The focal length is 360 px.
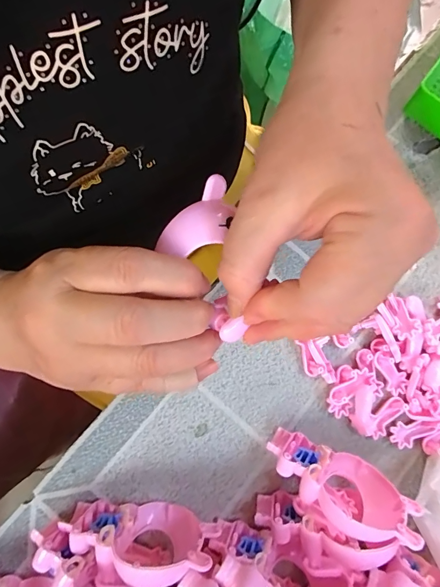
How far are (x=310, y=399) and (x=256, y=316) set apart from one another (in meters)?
0.151

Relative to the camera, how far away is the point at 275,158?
0.469ft

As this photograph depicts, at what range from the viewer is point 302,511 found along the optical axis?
243 mm

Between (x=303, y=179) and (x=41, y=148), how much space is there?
13.3 centimetres

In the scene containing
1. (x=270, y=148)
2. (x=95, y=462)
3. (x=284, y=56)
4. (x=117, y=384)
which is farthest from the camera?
(x=284, y=56)

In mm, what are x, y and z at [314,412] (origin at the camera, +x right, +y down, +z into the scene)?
(76, 95, 285)

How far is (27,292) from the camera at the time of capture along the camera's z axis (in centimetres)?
16.3

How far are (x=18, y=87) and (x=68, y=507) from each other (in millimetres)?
268

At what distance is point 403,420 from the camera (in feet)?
0.933

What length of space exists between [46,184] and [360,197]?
16.8 cm

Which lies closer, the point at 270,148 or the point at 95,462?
the point at 270,148

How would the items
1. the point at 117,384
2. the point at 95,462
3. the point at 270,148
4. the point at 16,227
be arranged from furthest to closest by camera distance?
1. the point at 95,462
2. the point at 16,227
3. the point at 117,384
4. the point at 270,148

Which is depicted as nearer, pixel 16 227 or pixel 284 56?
pixel 16 227

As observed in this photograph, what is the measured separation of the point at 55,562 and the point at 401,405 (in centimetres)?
26.6

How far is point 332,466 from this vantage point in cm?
26.7

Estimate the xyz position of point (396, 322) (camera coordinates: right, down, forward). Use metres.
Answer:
(0.142, 0.023, 0.287)

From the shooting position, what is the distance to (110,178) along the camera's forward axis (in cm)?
24.9

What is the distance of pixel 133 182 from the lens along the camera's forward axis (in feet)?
0.866

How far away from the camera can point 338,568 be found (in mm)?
234

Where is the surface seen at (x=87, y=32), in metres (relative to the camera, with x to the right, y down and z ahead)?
(-0.056, -0.111, 0.153)

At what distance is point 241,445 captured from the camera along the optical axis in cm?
27.7

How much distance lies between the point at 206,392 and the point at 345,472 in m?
0.120

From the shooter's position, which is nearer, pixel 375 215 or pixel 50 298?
pixel 375 215
